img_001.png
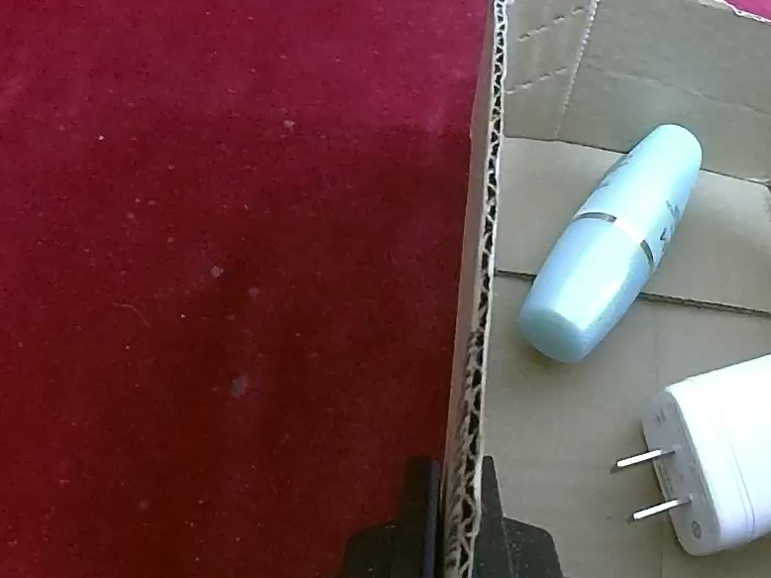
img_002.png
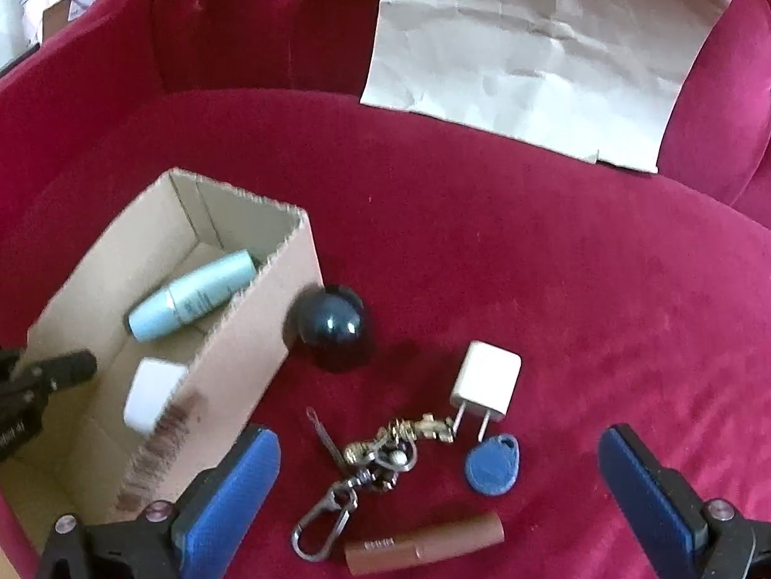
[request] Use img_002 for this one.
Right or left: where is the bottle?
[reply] left
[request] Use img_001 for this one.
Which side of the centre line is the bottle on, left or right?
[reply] right
